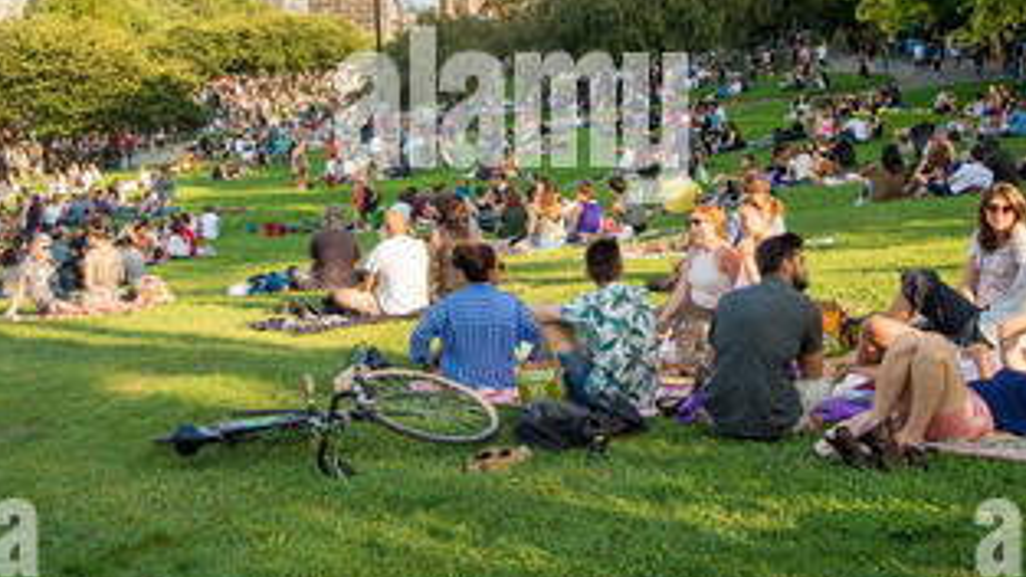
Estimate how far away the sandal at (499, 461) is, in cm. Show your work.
Opposite edges: (466, 461), (532, 456)
Actual size ≈ 37.8 cm
Size in the image = √((532 - 466)² + (461 - 456)²) = 66 px
Focal length ≈ 1090 px
Depth = focal length · actual size / size in the image = 1090 · 37.8 / 66 = 624.3 cm
